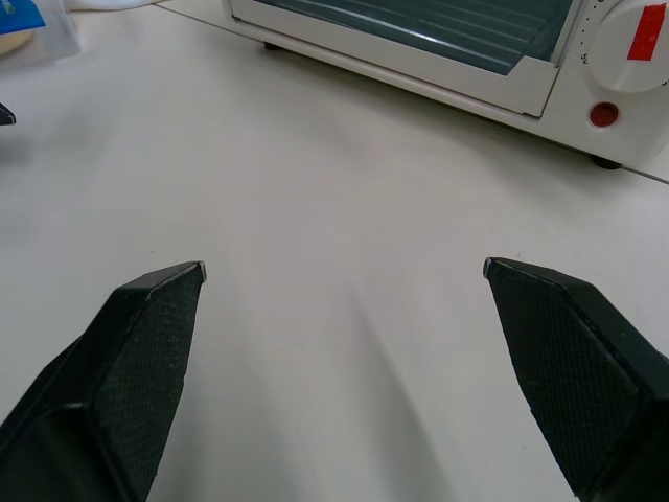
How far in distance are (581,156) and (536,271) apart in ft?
0.631

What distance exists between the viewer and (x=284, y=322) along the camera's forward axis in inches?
6.78

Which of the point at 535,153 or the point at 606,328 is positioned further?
the point at 535,153

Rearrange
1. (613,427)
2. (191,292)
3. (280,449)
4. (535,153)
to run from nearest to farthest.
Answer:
1. (613,427)
2. (191,292)
3. (280,449)
4. (535,153)

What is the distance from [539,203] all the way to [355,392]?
0.139 m

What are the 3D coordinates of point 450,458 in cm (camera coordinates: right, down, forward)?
(3.9, 6.8, 13.2)

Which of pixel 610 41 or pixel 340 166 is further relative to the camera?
pixel 340 166

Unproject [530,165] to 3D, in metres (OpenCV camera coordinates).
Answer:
(0.115, -0.047, 0.233)

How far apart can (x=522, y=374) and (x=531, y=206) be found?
0.492 feet

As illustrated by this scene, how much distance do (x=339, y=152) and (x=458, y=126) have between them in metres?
0.079

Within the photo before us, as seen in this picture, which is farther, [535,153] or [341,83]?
[341,83]

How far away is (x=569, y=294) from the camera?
2.85 inches

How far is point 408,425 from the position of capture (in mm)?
141

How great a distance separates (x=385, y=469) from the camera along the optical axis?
133 mm

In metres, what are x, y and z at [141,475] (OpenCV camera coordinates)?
(-0.030, 0.036, 0.066)

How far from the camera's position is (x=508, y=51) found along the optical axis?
0.834ft

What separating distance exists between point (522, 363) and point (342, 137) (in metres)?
0.202

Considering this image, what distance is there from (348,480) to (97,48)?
1.382ft

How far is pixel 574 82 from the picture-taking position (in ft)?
0.646

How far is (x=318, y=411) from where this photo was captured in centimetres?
14.7

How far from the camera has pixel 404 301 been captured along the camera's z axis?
0.577 ft

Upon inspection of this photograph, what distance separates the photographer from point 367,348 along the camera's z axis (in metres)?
0.162

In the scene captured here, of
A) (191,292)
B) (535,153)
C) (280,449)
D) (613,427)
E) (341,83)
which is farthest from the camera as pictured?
(341,83)
